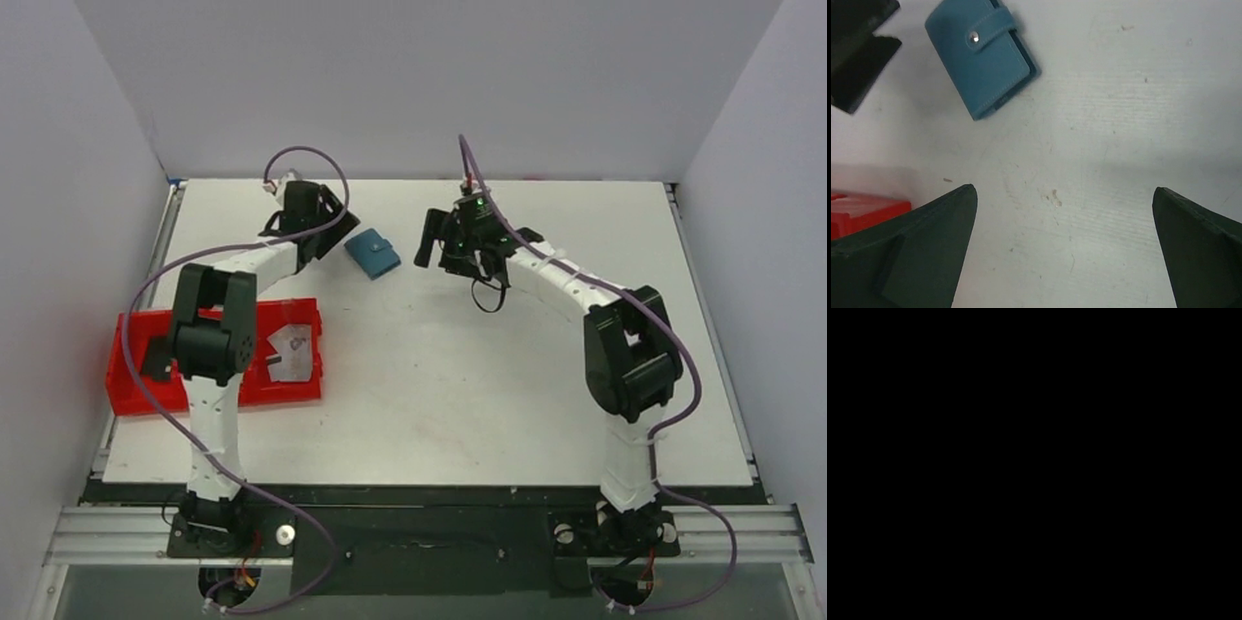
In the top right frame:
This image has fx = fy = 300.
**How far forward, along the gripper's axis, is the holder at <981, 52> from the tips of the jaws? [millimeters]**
149

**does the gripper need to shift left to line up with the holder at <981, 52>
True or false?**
true

